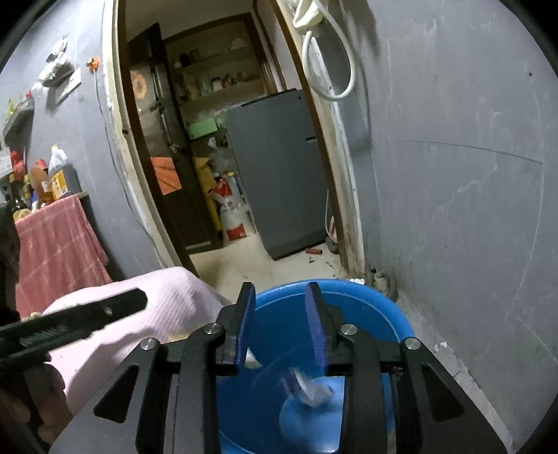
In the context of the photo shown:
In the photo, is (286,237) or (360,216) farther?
(286,237)

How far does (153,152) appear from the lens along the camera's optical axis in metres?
1.292

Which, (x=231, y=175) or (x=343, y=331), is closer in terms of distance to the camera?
(x=343, y=331)

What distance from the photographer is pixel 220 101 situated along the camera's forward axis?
5.280 ft

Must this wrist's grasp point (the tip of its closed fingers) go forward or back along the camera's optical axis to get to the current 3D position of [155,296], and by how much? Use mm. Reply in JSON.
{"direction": "forward", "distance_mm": 104}

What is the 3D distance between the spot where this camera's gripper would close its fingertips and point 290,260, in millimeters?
1069

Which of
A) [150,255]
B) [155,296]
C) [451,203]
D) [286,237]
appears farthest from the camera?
[286,237]

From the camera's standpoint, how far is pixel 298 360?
371 millimetres

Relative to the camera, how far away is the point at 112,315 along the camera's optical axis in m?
0.104

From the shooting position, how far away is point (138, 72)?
102.0cm

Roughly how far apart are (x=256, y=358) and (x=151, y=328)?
7.97 inches

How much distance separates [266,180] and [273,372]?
0.867 m

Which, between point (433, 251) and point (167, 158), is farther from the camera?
point (167, 158)

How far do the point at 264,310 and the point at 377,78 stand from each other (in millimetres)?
658

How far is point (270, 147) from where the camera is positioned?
0.984m

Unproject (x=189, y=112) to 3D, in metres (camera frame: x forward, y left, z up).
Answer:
(1.583, 0.780, 1.065)

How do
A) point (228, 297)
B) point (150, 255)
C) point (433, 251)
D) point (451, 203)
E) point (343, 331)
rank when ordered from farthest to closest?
point (228, 297)
point (150, 255)
point (433, 251)
point (451, 203)
point (343, 331)

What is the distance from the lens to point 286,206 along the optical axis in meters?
1.104

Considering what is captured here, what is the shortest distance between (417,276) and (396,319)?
1.698 ft

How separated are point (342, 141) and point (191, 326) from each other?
0.681 metres

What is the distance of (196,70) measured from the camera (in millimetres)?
1460

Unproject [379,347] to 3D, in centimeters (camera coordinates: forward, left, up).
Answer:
(6.6, -3.9, -4.4)

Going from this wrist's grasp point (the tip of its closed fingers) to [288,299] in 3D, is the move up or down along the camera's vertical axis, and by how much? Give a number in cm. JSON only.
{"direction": "down", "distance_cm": 6.5}

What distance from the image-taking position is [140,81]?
3.467 ft

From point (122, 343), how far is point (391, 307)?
0.303 m

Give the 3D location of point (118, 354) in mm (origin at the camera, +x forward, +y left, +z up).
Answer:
(142, 157, -121)

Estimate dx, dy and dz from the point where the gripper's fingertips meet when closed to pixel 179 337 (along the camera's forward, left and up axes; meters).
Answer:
(0.082, 0.115, -0.086)
